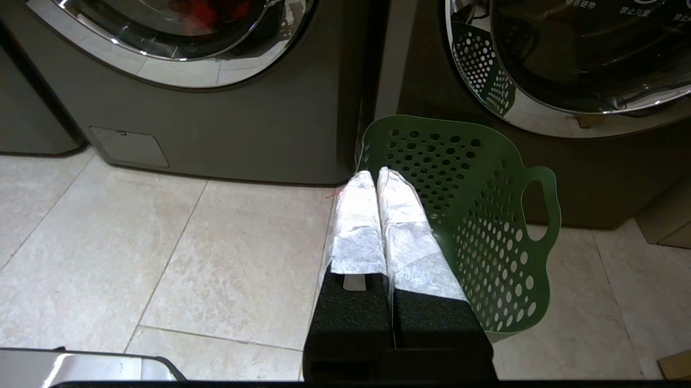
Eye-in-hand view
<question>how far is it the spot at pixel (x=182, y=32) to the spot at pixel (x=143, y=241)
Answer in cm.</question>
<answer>48.4 cm</answer>
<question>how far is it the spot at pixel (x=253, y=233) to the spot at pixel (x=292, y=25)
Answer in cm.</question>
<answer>48.4 cm</answer>
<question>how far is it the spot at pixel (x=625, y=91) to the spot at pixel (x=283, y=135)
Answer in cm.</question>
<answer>64.7 cm</answer>
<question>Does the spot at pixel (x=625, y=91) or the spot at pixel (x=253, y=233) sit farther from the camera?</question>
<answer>the spot at pixel (x=253, y=233)</answer>
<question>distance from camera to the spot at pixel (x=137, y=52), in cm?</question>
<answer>63.7 cm</answer>
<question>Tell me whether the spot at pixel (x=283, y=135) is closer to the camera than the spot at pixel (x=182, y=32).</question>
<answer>no</answer>
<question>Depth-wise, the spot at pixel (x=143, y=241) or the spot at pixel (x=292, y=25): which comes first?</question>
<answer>the spot at pixel (x=292, y=25)</answer>
